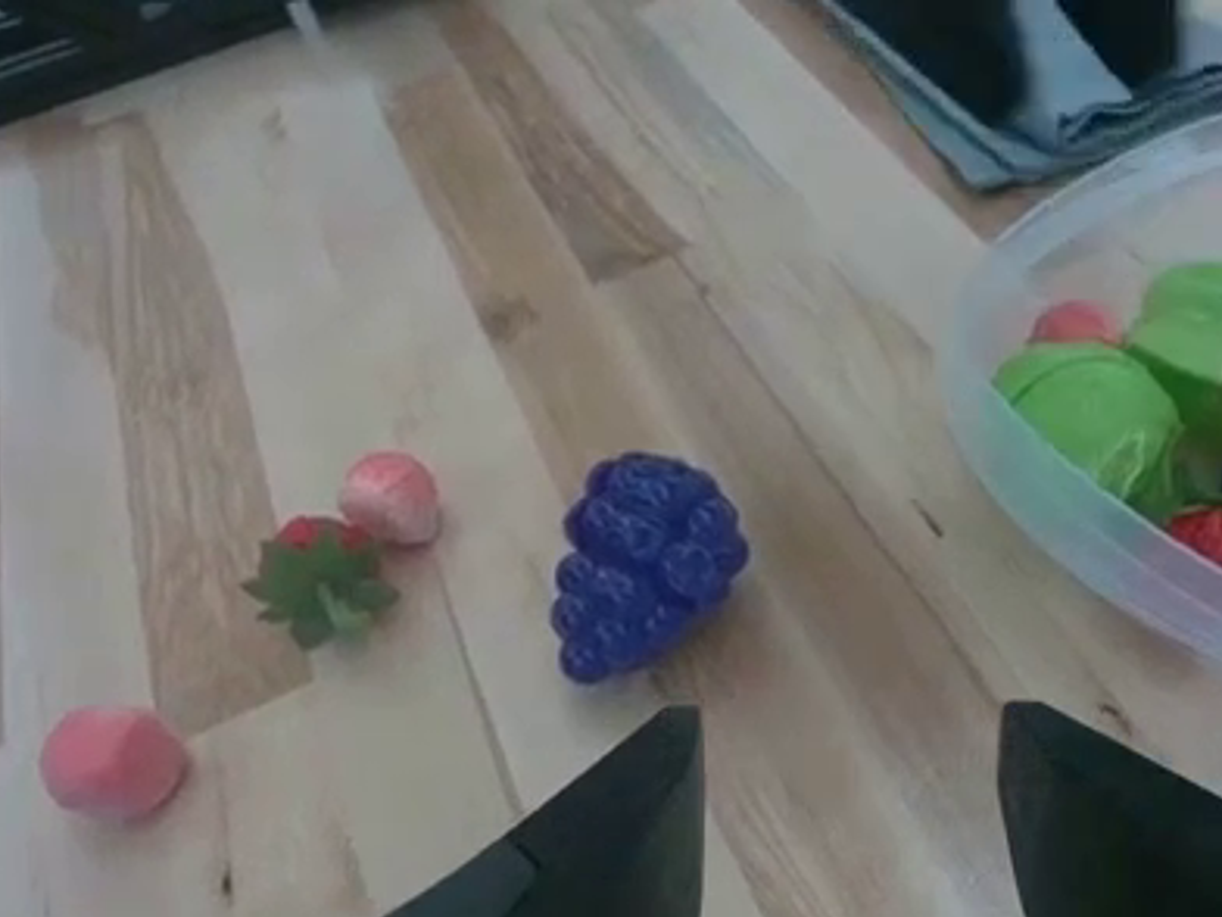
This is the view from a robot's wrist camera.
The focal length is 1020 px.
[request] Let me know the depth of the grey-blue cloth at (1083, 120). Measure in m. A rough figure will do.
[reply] Approx. 0.37 m
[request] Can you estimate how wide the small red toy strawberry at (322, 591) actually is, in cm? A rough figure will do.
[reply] Approx. 4 cm
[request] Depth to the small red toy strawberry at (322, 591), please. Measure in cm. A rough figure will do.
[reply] Approx. 29 cm
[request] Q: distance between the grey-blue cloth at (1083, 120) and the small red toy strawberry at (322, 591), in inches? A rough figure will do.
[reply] Approx. 12 in
